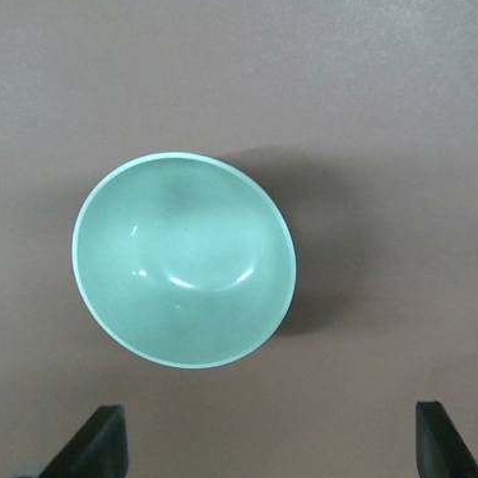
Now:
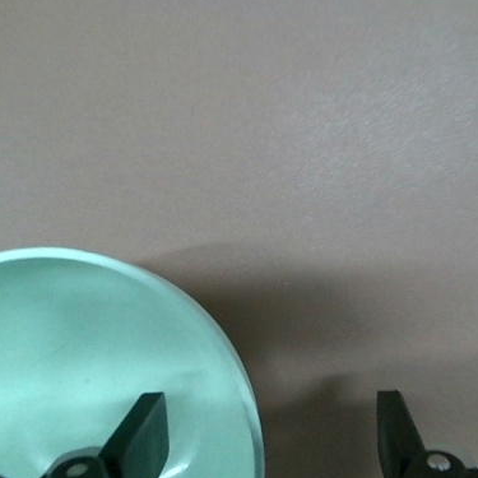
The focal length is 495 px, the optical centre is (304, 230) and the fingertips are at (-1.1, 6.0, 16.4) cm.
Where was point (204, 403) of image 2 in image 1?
[258, 243]
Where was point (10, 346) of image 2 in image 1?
[143, 208]
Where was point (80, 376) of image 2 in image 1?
[181, 227]
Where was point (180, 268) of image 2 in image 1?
[244, 159]
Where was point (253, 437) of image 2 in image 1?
[289, 262]
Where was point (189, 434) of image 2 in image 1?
[248, 260]
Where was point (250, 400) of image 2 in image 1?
[289, 242]
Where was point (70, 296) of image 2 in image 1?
[178, 179]
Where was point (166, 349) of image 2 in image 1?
[235, 211]
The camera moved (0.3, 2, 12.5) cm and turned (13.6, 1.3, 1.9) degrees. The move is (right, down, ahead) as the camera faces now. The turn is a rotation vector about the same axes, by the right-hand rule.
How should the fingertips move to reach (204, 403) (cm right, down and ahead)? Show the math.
Same point in image 1: (258, 243)
Lens distortion: small
With the camera's turn undone = (258, 243) rotated by (-13.6, -1.3, -1.9) degrees = (247, 366)
Disparity in x = 247 - 204 = 43 px
Pixels from centre = 247 - 304 = -57 px
Depth = (focal length * move right - pixels from centre * move ahead) / disparity = (495 * 0.3 - (-57) * 12.5) / 43 = (148.5 - (-712.5)) / 43 = 861 / 43 = 20.0 cm
Right of the camera = (x - centre x) * depth / focal length = (204 - 304) * 20.0 / 495 = -4.0 cm
Down from the camera = (y - centre y) * depth / focal length = (403 - 230) * 20.0 / 495 = 7.0 cm
Offset = (right, down, depth) - fingertips = (-4.0, 7.0, 20.0) - (-1.1, 6.0, 16.4) = (-2.9, 1.0, 3.6) cm
Between the fingers? no
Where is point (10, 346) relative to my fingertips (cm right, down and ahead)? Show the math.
Same point in image 1: (143, 208)
Lens distortion: small
With the camera's turn undone = (143, 208) rotated by (-13.6, -1.3, -1.9) degrees = (129, 333)
Disparity in x = 129 - 10 = 119 px
Pixels from centre = 129 - 304 = -175 px
Depth = (focal length * move right - pixels from centre * move ahead) / disparity = (495 * 0.3 - (-175) * 12.5) / 119 = (148.5 - (-2187.5)) / 119 = 2336 / 119 = 19.6 cm
Right of the camera = (x - centre x) * depth / focal length = (10 - 304) * 19.6 / 495 = -11.6 cm
Down from the camera = (y - centre y) * depth / focal length = (346 - 230) * 19.6 / 495 = 4.6 cm
Offset = (right, down, depth) - fingertips = (-11.6, 4.6, 19.6) - (-1.1, 6.0, 16.4) = (-10.5, -1.4, 3.2) cm
Between the fingers? no
